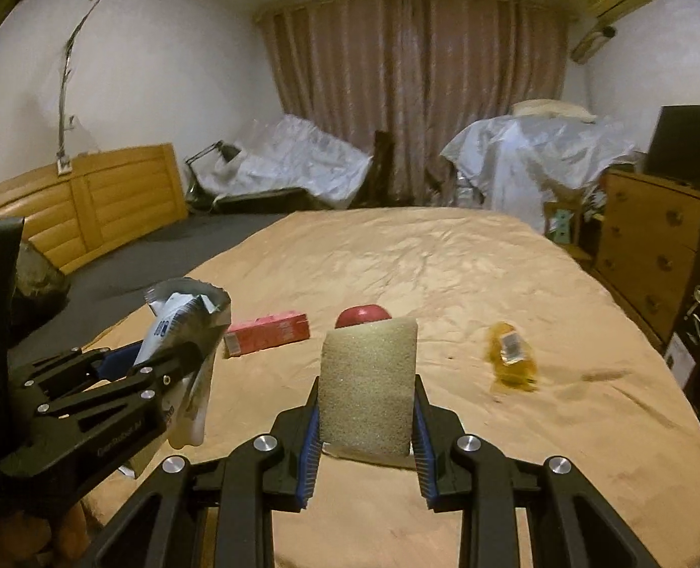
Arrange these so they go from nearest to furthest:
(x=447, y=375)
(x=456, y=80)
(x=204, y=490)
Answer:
(x=204, y=490) → (x=447, y=375) → (x=456, y=80)

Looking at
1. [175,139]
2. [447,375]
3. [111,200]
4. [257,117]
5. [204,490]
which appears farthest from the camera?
[257,117]

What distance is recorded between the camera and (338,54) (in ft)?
7.19

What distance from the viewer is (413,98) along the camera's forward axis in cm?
217.0

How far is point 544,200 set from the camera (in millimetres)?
1628

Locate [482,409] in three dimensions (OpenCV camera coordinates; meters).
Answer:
(0.145, 0.137, 0.298)

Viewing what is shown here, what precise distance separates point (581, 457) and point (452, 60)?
2785 mm

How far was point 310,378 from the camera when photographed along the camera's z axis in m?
0.37

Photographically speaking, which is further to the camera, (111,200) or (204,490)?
(111,200)

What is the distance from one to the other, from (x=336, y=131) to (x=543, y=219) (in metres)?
1.84

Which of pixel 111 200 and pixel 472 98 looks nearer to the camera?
pixel 111 200

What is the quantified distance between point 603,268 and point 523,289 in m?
1.28

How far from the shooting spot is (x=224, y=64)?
6.499 ft

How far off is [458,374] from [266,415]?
0.775 feet

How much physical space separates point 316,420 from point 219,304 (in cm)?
9.0

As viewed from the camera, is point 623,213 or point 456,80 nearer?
point 623,213

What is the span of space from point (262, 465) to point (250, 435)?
264mm

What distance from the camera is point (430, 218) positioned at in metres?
1.18

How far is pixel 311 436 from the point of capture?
84 mm

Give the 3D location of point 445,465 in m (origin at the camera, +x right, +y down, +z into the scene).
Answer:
(0.024, 0.047, 0.068)

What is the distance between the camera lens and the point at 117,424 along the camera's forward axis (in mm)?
71

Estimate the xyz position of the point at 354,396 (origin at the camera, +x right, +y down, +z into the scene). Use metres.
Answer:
(0.001, 0.037, 0.099)

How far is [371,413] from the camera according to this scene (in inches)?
3.69
